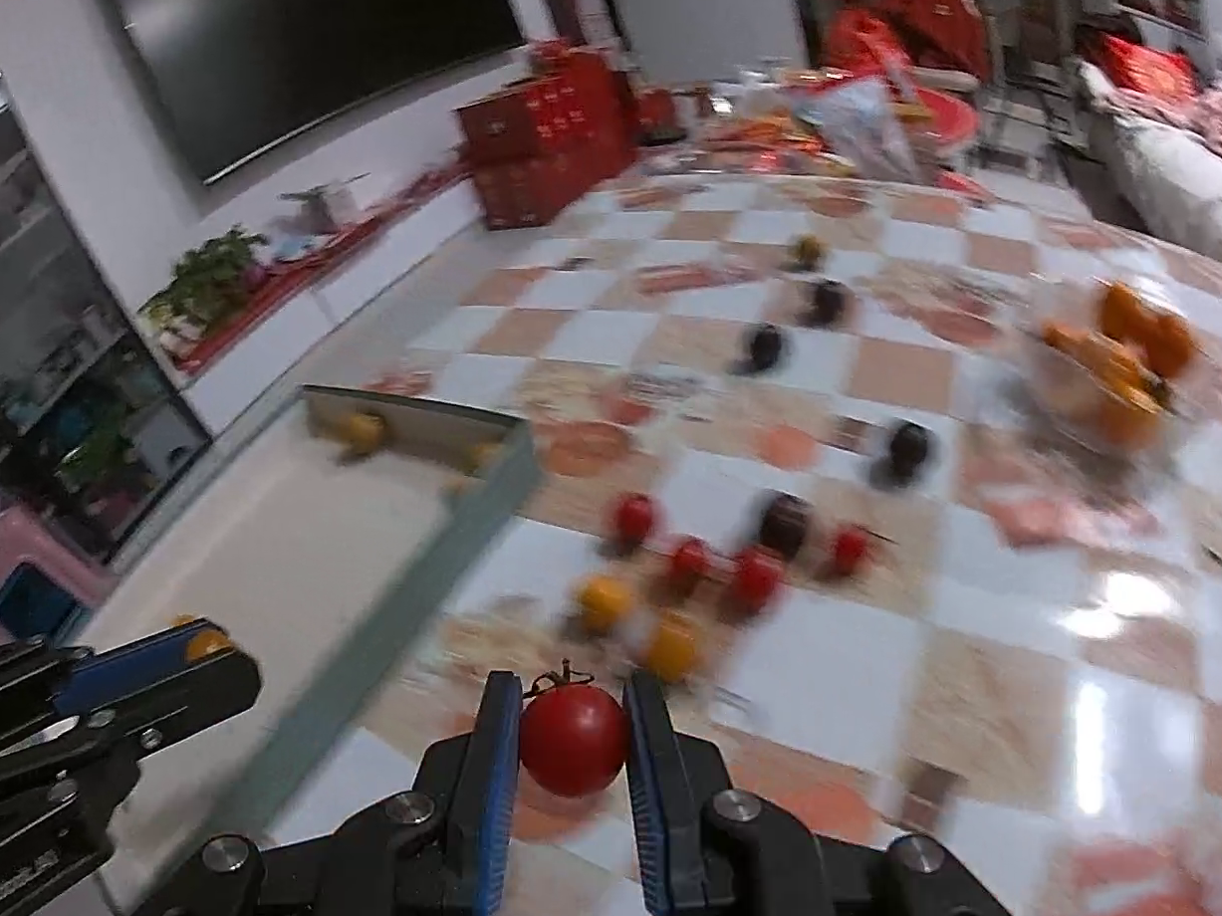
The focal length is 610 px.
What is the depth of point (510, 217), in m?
2.169
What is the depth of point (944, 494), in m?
0.229
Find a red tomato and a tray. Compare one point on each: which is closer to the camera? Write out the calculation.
Red tomato: at (575, 740), depth ≈ 10.5 cm
Tray: at (346, 556), depth ≈ 30.3 cm
Comparison: 10.5 < 30.3
Closer: red tomato
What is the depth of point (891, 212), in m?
0.406
